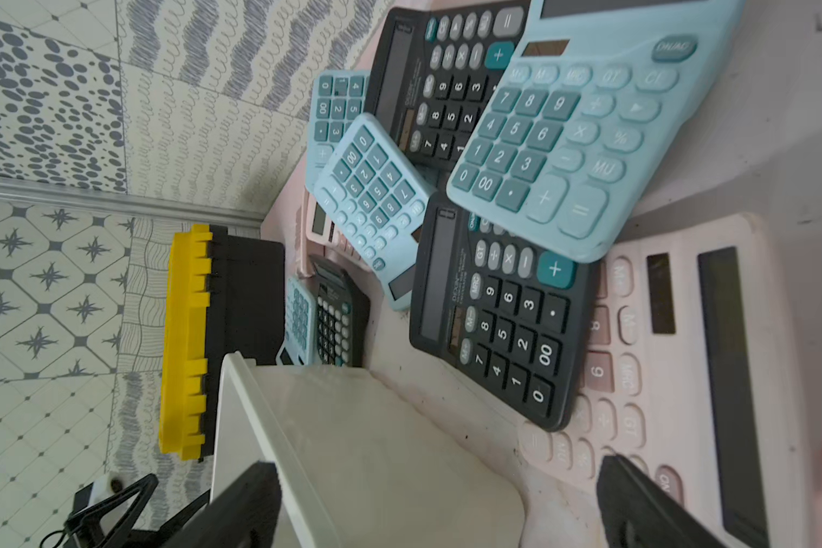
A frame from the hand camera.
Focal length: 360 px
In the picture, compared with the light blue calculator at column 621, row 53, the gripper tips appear lower.
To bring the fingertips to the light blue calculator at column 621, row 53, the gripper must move 92 mm to the right, 97 mm up and 148 mm forward.
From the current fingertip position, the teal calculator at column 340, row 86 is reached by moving 99 mm to the left, 78 mm up and 344 mm forward.
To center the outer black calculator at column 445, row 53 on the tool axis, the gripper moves 6 mm to the right and 103 mm up.
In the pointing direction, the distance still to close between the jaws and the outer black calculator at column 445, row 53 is 278 mm.
